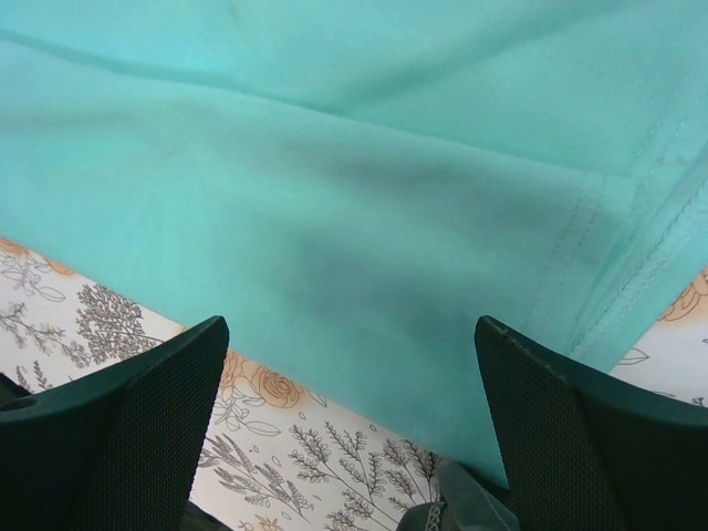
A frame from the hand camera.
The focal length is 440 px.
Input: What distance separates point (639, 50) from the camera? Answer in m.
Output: That's 0.137 m.
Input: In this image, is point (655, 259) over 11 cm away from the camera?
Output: yep
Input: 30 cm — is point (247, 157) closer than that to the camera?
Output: yep
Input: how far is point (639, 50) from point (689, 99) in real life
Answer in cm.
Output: Estimated: 2.2 cm.
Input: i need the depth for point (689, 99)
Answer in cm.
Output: Its depth is about 13.6 cm.
